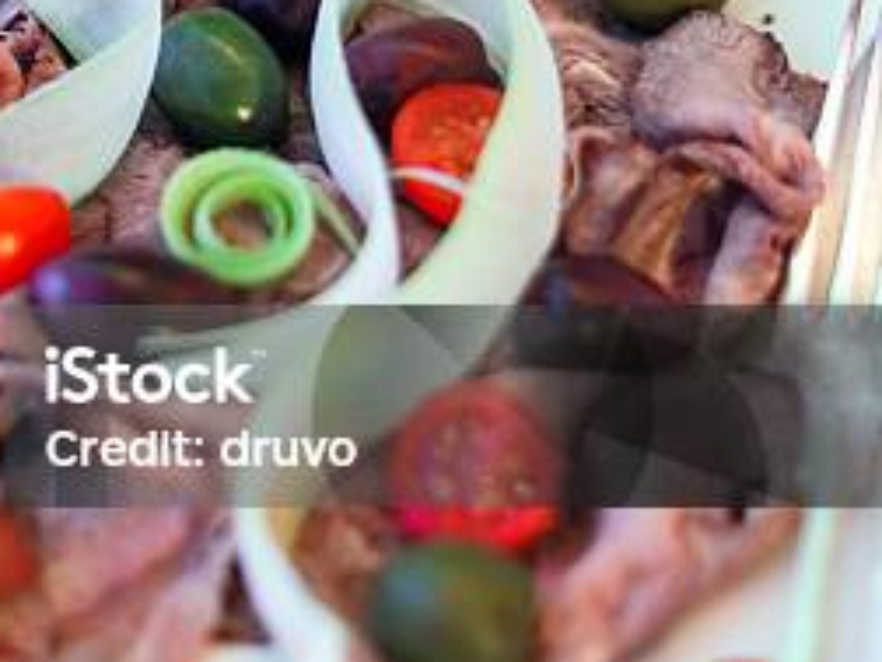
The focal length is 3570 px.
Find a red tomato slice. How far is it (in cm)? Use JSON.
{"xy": [474, 467], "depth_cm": 45.6}
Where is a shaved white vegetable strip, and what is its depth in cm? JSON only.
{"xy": [512, 155], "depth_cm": 47.6}
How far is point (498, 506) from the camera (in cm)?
45.4
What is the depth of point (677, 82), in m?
0.500
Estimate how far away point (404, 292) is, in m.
0.466
